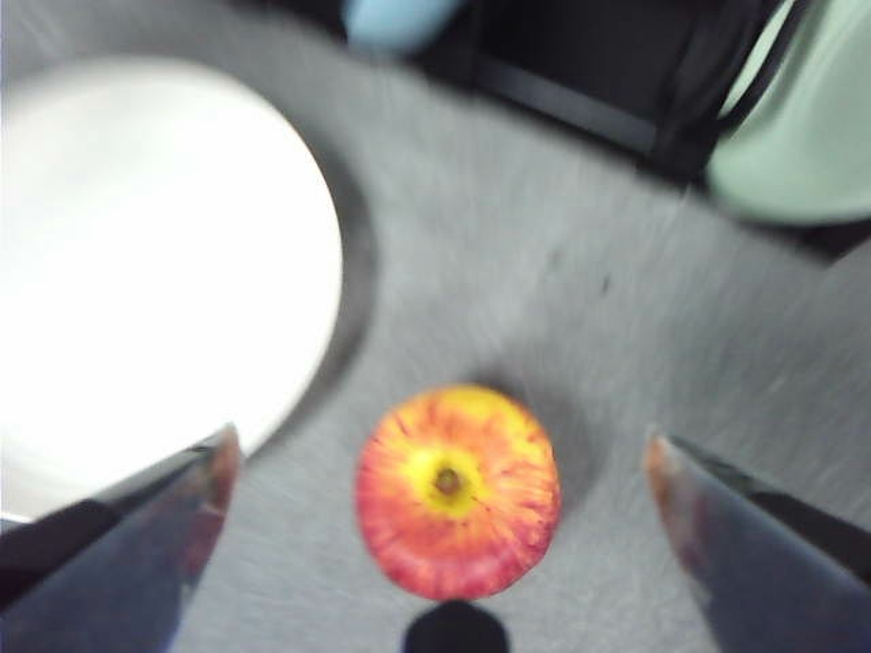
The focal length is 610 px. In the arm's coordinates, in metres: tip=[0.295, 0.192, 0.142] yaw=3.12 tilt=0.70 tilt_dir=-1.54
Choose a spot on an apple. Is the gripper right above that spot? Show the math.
Apple: pixel (457, 490)
Going straight down, the gripper lands at: (451, 470)
Error right in the picture ≈ 0.002 m
Error up in the picture ≈ -0.006 m
Picture right, in the arm's axes = (cos(yaw), sin(yaw)) = (cos(3.12), sin(3.12)) = (-1.000, 0.022)
Picture up, in the arm's axes = (-sin(yaw), cos(yaw)) = (-0.022, -1.000)
Move = error right × picture right + error up × picture up = 0.002 × (-1.000, 0.022) + (-0.006) × (-0.022, -1.000) = (-0.002, 0.006) m
New position = tip + move = (0.295, 0.192) + (-0.002, 0.006) = (0.293, 0.198) m
Distance to move = √((-0.002)² + 0.006²) = 0.006 m
Lined up (within 0.02 m)? 0.006 < 0.02, so yes
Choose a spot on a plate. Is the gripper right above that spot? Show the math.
Plate: pixel (151, 272)
Going straight down, the gripper lands at: (451, 470)
Error right in the picture ≈ -0.138 m
Error up in the picture ≈ 0.093 m
Picture right, in the arm's axes = (cos(yaw), sin(yaw)) = (cos(3.12), sin(3.12)) = (-1.000, 0.022)
Picture up, in the arm's axes = (-sin(yaw), cos(yaw)) = (-0.022, -1.000)
Move = error right × picture right + error up × picture up = -0.138 × (-1.000, 0.022) + 0.093 × (-0.022, -1.000) = (0.136, -0.096) m
New position = tip + move = (0.295, 0.192) + (0.136, -0.096) = (0.431, 0.096) m
Distance to move = √(0.136² + (-0.096)²) = 0.166 m
Lined up (within 0.02 m)? 0.166 ≥ 0.02, so no
